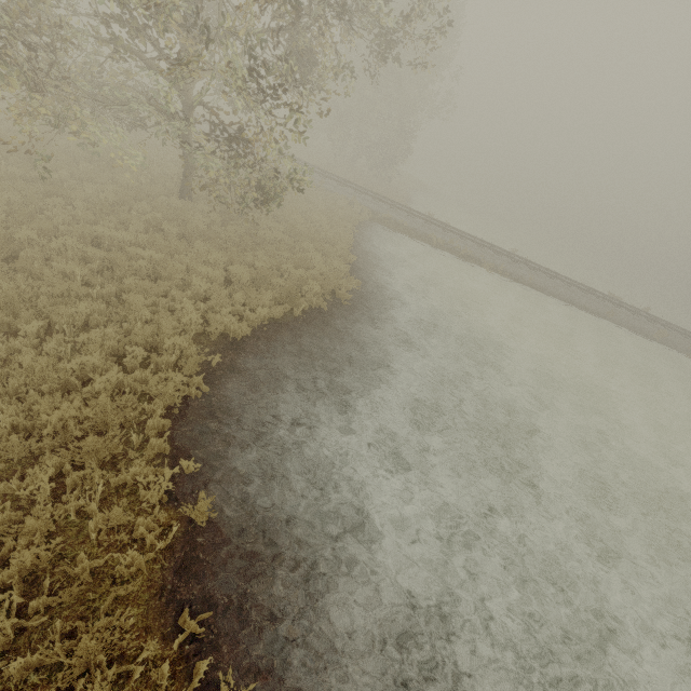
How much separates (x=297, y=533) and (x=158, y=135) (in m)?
12.3

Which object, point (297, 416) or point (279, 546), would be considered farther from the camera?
point (297, 416)

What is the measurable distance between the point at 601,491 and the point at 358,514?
306 inches

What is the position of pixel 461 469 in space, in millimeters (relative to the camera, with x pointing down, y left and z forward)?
(2977, -2795, 8320)

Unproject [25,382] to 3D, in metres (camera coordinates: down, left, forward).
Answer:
(0.63, 5.39, 5.82)

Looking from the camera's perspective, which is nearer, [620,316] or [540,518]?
[540,518]

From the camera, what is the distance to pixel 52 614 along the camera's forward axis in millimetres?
3945

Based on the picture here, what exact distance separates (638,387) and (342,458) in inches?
731

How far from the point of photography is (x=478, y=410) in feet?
34.4

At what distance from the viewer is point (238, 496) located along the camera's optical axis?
580cm

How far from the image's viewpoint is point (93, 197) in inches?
461

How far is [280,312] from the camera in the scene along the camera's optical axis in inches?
395

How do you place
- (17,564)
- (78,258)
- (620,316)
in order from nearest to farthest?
(17,564)
(78,258)
(620,316)

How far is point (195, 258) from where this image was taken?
1088cm

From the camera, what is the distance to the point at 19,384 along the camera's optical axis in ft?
18.6

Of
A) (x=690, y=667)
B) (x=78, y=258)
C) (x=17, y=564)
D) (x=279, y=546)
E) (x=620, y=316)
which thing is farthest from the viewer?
(x=620, y=316)

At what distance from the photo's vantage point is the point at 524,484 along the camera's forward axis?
874 cm

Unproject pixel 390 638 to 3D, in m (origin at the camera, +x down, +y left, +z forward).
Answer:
(4.28, -0.65, 5.05)

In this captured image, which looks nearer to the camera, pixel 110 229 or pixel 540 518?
pixel 540 518

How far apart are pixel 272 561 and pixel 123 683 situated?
201 cm

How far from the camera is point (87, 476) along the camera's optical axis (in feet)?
16.3
